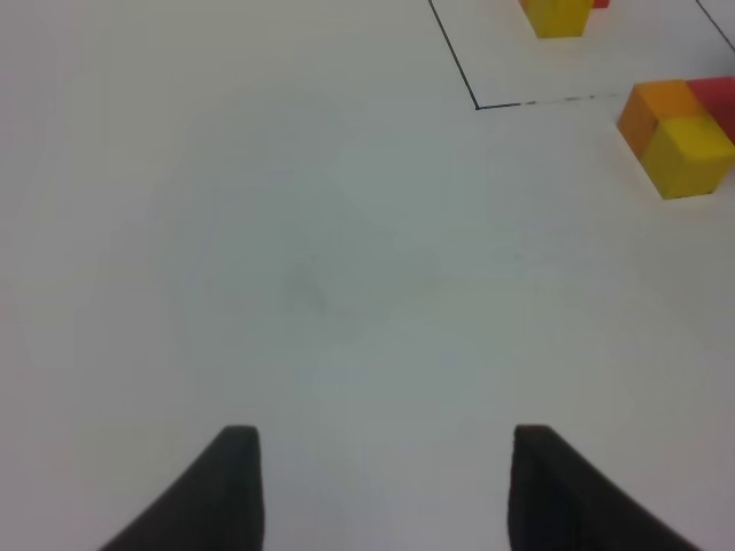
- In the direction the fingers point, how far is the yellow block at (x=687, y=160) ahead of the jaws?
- about 36.2 centimeters
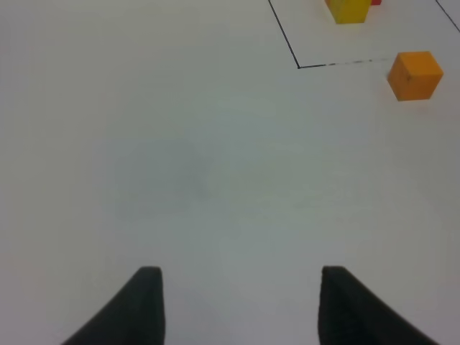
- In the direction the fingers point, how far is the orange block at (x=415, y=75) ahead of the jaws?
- about 39.5 centimeters
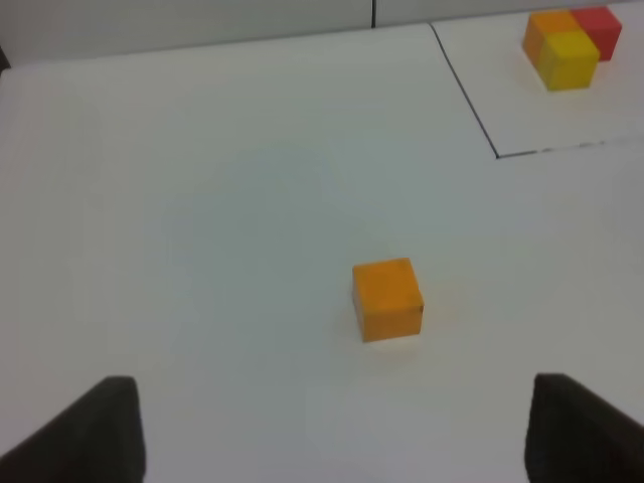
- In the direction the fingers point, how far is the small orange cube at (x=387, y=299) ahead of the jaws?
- about 25.8 centimeters
